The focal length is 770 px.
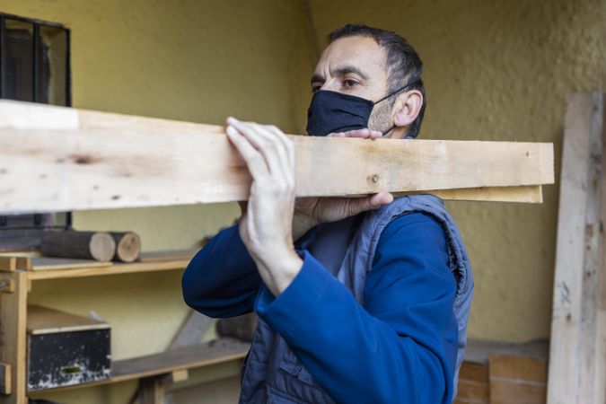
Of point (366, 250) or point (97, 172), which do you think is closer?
point (97, 172)

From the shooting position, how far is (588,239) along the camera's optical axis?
311 centimetres

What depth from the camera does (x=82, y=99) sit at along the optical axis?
3395 mm

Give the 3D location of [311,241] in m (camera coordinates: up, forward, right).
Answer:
(-0.08, 1.48, 0.02)

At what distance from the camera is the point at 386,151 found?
124 centimetres

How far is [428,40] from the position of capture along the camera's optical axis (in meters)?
3.88

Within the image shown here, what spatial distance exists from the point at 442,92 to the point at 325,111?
2358 millimetres

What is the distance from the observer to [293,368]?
1.35m

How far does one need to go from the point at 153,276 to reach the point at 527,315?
1.78m

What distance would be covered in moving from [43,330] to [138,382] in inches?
40.7

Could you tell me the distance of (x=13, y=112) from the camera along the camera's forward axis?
820 millimetres

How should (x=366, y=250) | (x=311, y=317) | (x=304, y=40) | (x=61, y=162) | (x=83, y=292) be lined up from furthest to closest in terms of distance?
(x=304, y=40) → (x=83, y=292) → (x=366, y=250) → (x=311, y=317) → (x=61, y=162)

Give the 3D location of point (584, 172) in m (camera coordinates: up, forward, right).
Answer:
(0.12, 3.16, 1.15)

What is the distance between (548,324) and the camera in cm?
344

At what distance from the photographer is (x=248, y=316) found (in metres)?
3.86

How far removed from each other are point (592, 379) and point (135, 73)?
7.91ft

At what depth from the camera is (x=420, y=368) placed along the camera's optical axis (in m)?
1.09

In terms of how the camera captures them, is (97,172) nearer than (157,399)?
Yes

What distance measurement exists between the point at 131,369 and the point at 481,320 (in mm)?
1639

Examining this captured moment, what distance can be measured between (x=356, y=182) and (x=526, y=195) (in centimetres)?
55

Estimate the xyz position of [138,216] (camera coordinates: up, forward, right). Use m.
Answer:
(-0.07, 3.68, -0.78)

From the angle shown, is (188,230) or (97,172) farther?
(188,230)

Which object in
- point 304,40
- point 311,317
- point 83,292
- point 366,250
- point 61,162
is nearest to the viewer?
point 61,162
